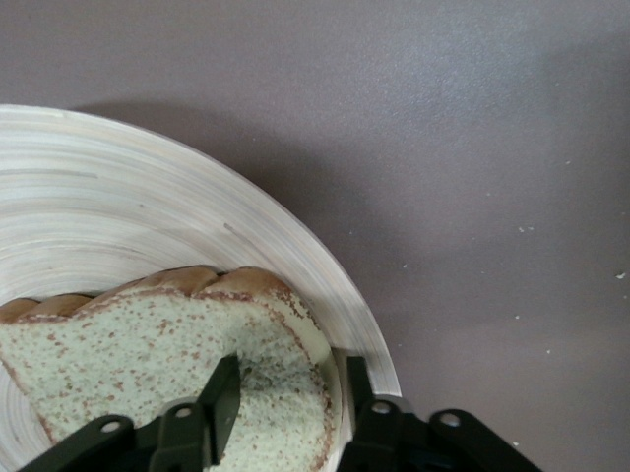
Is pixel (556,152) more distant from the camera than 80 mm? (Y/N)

Y.

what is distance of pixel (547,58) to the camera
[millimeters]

The depth is 168 mm.

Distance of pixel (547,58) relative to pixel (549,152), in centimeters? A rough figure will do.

That's roughly 4 cm.

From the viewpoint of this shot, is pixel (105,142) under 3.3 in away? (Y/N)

N.

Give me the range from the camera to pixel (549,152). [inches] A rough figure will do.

Its depth is about 7 in.

